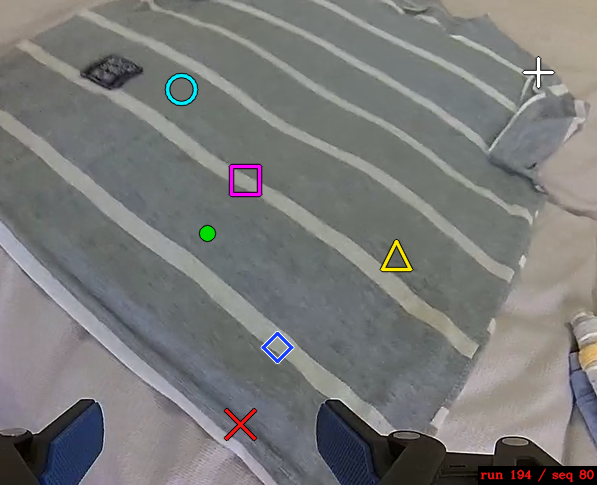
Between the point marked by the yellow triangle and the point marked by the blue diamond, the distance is 10.1 centimetres.
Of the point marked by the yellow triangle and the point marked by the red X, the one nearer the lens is the point marked by the red X.
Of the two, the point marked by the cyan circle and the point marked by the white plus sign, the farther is the point marked by the white plus sign.
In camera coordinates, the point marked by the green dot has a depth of 31.2 centimetres.
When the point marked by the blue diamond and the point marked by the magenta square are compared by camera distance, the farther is the point marked by the magenta square.
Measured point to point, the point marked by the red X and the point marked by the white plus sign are 52.2 centimetres apart.
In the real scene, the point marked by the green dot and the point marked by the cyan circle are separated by 15.4 centimetres, point to point.
